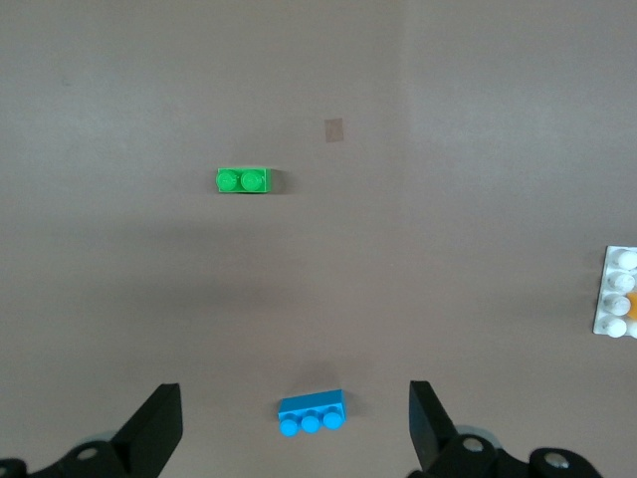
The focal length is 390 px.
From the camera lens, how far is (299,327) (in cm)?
56.8

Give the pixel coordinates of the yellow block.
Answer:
(633, 302)

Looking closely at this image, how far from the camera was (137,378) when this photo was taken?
0.598 metres

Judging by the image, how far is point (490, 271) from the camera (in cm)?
53.8

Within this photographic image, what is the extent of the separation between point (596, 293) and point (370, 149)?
375 mm

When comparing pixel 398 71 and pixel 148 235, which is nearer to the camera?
pixel 398 71

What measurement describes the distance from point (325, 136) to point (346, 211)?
0.342ft

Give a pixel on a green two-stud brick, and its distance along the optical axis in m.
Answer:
(244, 180), 0.488 m

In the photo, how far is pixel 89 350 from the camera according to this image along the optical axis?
0.593 m

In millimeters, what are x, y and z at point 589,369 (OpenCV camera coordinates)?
(390, 184, 556)

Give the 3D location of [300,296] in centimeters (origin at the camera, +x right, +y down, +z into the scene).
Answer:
(-3.1, 7.6, 55.9)

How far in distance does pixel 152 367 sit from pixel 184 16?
504 mm

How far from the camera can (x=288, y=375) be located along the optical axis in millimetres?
583

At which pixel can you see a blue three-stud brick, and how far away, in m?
(312,412), 0.556 m

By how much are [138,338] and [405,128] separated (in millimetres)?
495

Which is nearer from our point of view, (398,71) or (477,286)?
(398,71)

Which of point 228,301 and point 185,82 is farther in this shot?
point 228,301

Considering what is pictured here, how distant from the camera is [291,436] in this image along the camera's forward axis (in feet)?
1.817

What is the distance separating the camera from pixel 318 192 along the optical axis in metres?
0.531

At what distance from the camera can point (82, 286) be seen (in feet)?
1.885
